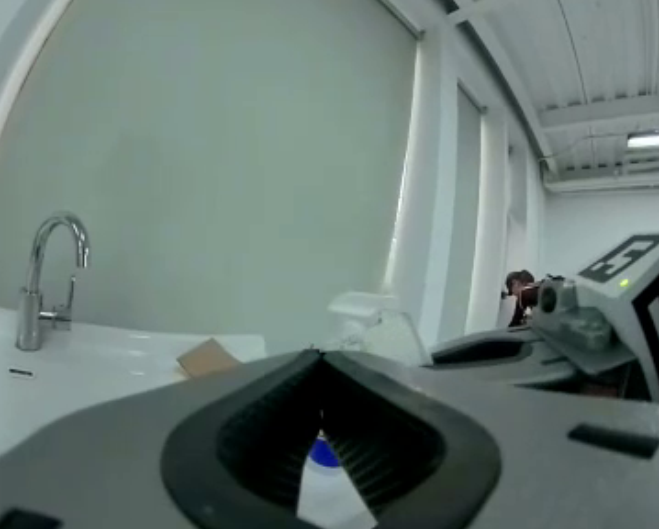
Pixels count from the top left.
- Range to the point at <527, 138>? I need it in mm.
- The camera is 2562 mm from the point at <527, 138>.
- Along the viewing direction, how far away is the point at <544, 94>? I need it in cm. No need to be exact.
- That's 202 cm.
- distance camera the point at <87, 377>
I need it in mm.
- Close to 386 mm.
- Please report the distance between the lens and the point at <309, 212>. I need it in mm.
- That's 1008 mm.
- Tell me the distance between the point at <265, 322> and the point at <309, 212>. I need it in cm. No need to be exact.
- Around 43 cm.
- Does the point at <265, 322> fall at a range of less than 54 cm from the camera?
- No.
